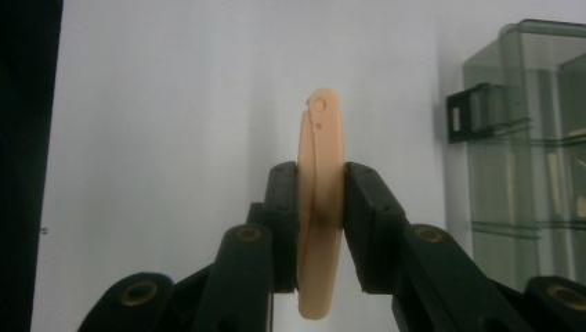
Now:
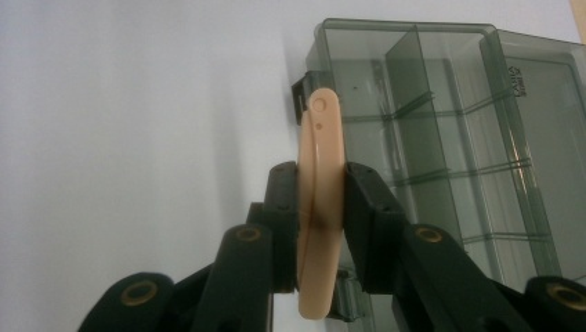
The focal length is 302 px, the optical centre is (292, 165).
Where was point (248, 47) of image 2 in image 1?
[396, 45]
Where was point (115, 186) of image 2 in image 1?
[245, 190]
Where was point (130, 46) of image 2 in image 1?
[271, 34]
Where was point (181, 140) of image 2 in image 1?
hidden
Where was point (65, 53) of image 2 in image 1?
[206, 38]
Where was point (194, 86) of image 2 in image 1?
[334, 86]
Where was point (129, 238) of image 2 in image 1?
hidden
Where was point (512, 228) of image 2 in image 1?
out of view
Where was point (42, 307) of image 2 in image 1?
hidden
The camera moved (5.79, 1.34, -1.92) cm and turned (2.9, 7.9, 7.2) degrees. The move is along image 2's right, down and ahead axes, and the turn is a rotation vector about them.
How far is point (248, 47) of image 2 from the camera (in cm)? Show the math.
Match in image 1: (396, 45)
Lens distortion: small
Without the rotation = (396, 45) rotated by (-2.9, -7.9, -7.2) degrees = (336, 57)
Parallax in x = 336 − 248 = 88 px
Pixels from centre = 336 − 292 = 44 px
Depth = (focal length × move right − pixels from centre × move ahead) ÷ parallax = (302 × 5.79 − 44 × (-1.92)) ÷ 88 = (1748.58 − (-84.48)) ÷ 88 = 1833.06 ÷ 88 = 20.8 cm
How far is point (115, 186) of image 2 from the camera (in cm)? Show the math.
Match in image 1: (245, 190)
Lens distortion: small
Without the rotation = (245, 190) rotated by (-2.9, -7.9, -7.2) degrees = (205, 215)
Parallax in x = 205 − 115 = 90 px
Pixels from centre = 205 − 292 = -87 px
Depth = (focal length × move right − pixels from centre × move ahead) ÷ parallax = (302 × 5.79 − (-87) × (-1.92)) ÷ 90 = (1748.58 − 167.04) ÷ 90 = 1581.54 ÷ 90 = 17.6 cm
